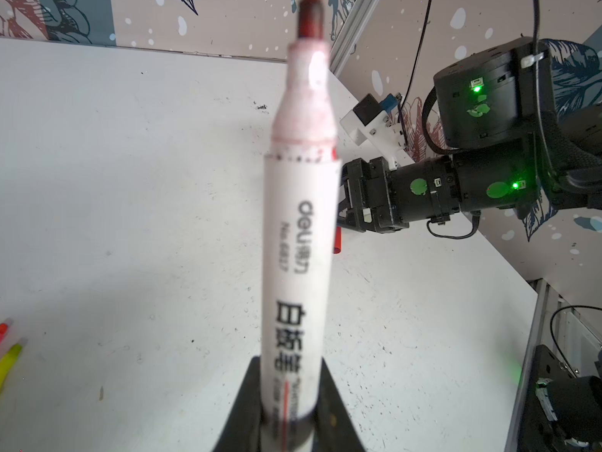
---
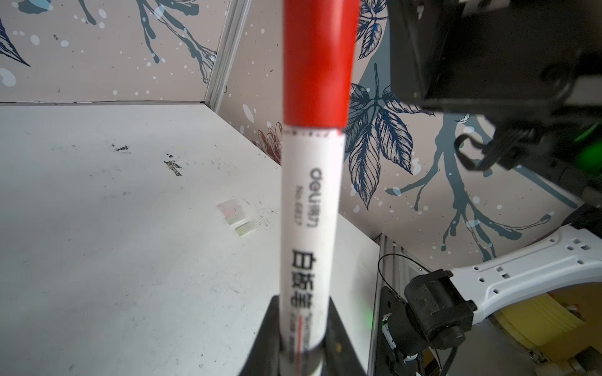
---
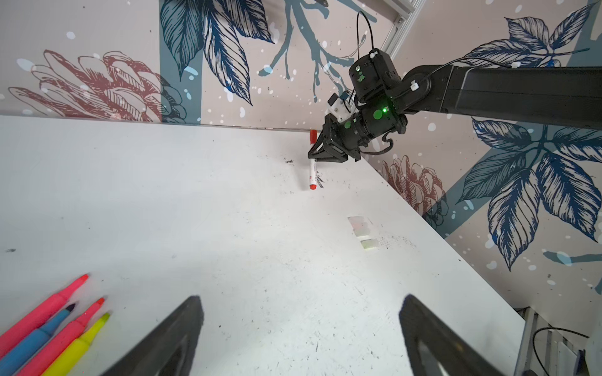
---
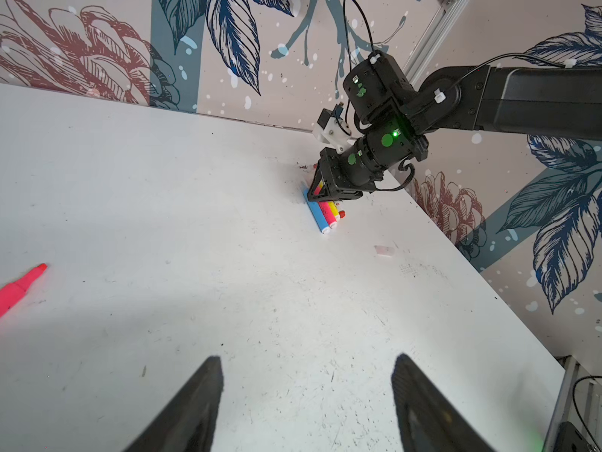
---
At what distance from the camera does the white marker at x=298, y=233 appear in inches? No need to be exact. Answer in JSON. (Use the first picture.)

{"value_in": 2}

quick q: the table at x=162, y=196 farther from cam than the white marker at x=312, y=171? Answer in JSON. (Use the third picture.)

{"value": false}

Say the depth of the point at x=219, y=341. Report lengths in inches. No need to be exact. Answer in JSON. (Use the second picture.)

{"value_in": 10}

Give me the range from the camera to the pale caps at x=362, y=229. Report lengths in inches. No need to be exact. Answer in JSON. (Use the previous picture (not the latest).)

{"value_in": 19}

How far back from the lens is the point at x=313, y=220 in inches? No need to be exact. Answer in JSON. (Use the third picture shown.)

{"value_in": 18}

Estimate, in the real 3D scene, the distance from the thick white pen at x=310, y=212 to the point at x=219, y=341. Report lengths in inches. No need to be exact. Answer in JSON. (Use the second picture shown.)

{"value_in": 12}

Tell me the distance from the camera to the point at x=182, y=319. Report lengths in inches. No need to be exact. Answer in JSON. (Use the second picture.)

{"value_in": 10}

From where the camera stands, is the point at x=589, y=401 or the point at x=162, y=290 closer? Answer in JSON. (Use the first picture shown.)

{"value": "point at x=162, y=290"}

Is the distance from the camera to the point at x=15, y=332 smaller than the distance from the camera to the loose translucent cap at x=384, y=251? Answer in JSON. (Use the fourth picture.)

{"value": true}

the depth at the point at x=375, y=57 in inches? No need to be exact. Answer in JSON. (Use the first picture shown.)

{"value_in": 27}

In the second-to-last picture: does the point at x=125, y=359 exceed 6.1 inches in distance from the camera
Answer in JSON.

{"value": false}

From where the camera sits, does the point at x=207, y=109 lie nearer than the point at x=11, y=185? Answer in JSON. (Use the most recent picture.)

{"value": false}

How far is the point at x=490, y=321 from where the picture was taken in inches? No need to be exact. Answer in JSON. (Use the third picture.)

{"value_in": 17}

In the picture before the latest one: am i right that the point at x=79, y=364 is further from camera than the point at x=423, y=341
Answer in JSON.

{"value": true}

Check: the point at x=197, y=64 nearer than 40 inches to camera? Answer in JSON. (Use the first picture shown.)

{"value": true}

